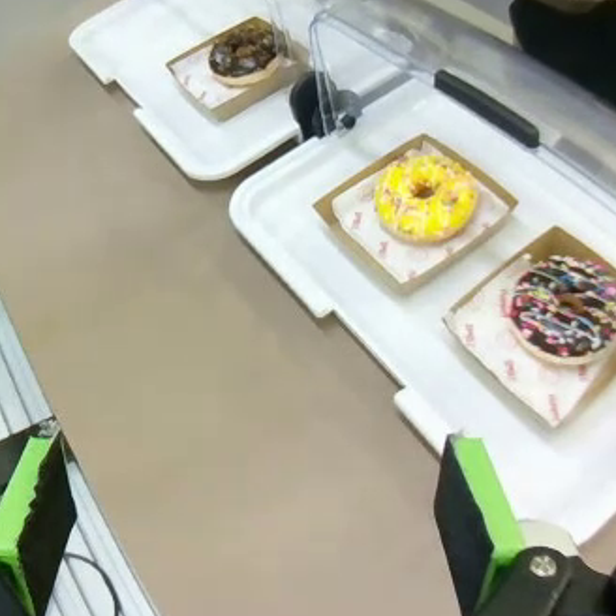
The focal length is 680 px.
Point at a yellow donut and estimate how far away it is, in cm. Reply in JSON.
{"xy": [425, 190], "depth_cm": 60.5}
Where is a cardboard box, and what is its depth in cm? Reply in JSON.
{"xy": [220, 100], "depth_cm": 79.9}
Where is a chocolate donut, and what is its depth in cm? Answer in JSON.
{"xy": [566, 303], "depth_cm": 48.5}
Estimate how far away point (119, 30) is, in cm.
97.6
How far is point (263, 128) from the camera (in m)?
0.746
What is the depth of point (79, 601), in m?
0.631
